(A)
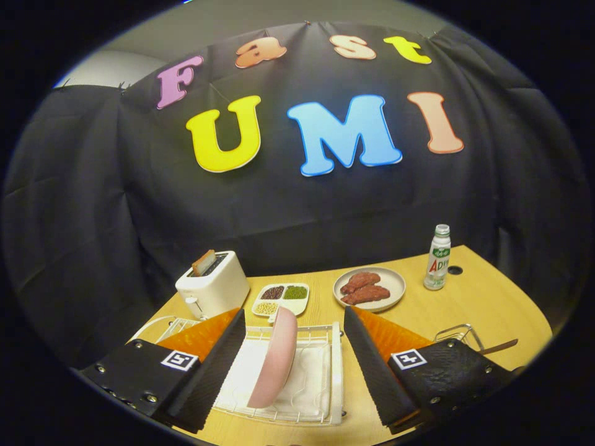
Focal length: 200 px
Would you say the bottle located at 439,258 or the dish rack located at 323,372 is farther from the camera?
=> The more distant is the bottle.
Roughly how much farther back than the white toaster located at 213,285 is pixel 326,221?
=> 28cm, approximately.
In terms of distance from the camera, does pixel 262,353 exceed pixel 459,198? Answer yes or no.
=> no
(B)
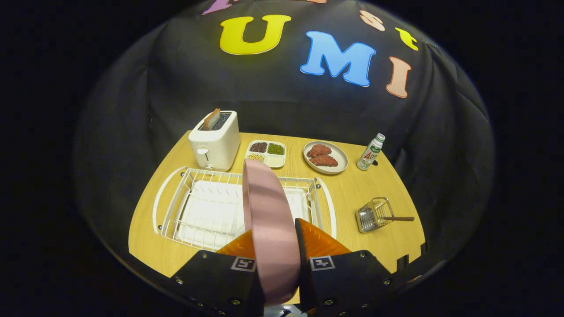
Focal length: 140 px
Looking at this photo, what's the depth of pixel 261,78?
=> Its depth is about 55cm.
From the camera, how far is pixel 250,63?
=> Estimated at 48cm.
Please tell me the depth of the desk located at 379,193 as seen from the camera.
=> Maybe 49cm.
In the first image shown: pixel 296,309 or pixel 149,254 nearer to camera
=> The nearer one is pixel 296,309.
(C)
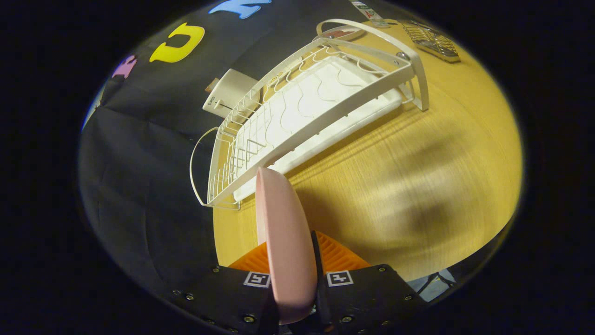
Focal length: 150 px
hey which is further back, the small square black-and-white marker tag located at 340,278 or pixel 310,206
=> The more distant is pixel 310,206.
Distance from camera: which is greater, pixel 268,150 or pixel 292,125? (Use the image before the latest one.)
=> Pixel 292,125, I'd say.
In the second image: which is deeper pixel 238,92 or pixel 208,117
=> It would be pixel 238,92.
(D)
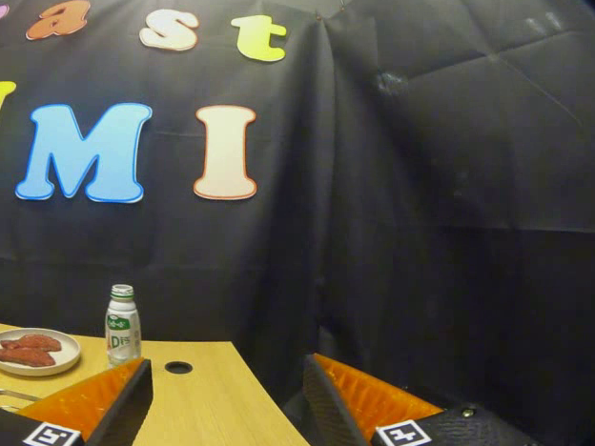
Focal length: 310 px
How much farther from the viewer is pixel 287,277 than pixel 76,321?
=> I'd say 25cm.
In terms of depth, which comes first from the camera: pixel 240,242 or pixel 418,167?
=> I'd say pixel 418,167.
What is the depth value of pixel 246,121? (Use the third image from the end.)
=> It's roughly 71cm from the lens.
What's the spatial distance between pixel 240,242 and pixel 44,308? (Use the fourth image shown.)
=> My estimate is 56cm.
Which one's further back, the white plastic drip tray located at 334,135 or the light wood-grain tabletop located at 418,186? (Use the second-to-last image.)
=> The white plastic drip tray, by depth.
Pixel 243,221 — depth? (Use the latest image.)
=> Around 81cm.
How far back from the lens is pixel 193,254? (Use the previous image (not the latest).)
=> About 54cm.
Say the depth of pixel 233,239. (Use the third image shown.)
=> Somewhere near 31cm.
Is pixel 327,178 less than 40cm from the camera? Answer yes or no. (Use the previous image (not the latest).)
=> yes
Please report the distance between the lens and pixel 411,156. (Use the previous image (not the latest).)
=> Pixel 411,156 sits about 12cm away.
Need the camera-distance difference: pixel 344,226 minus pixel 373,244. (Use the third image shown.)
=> 3cm farther.
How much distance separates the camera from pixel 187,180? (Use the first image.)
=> 72cm.
